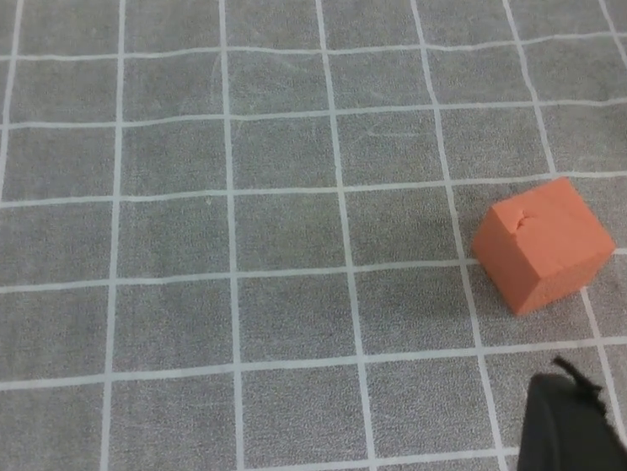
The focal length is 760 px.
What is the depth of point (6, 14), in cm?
37.0
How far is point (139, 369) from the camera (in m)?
0.289
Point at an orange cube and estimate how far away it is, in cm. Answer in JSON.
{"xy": [542, 242], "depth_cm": 28.6}
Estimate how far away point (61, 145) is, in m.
0.336
